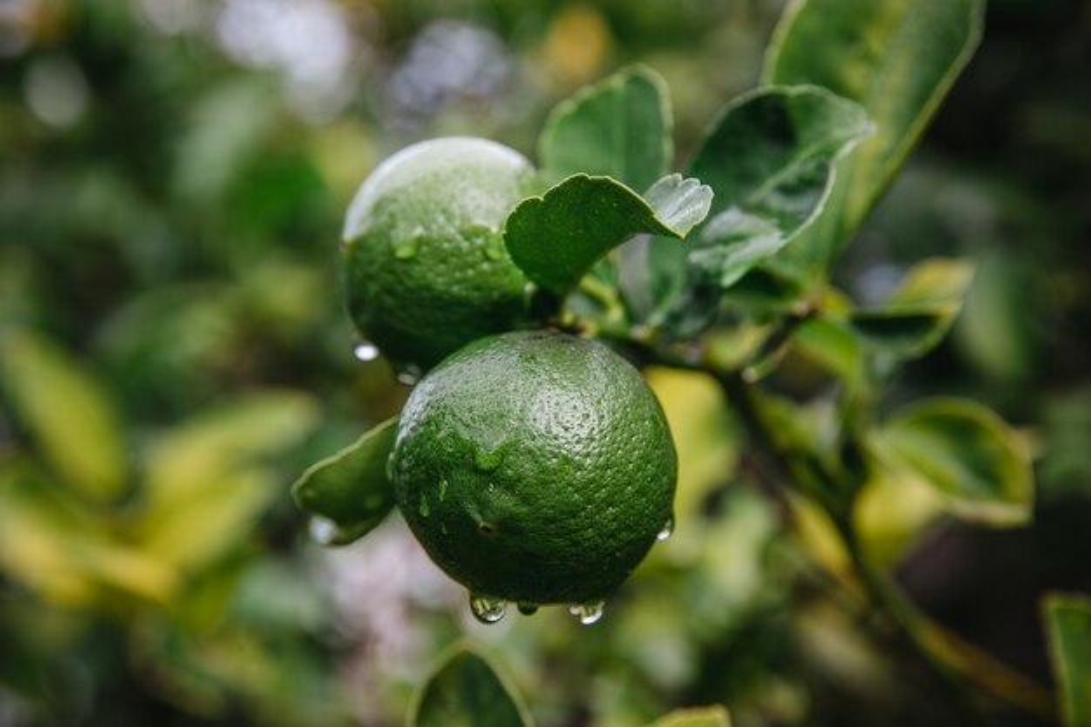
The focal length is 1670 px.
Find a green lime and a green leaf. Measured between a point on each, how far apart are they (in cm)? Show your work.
Green lime: pixel (535, 471), depth ≈ 28.8 cm
Green leaf: pixel (757, 190), depth ≈ 32.8 cm
Gap across the image ≈ 6.8 cm
Depth gap = 32.8 - 28.8 = 4.0 cm
Distance = √(gap across the image² + depth gap²) = √(6.8² + 4.0²) = 7.9 cm
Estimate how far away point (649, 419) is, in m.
0.300
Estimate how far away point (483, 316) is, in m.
0.317
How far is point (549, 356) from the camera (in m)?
0.295
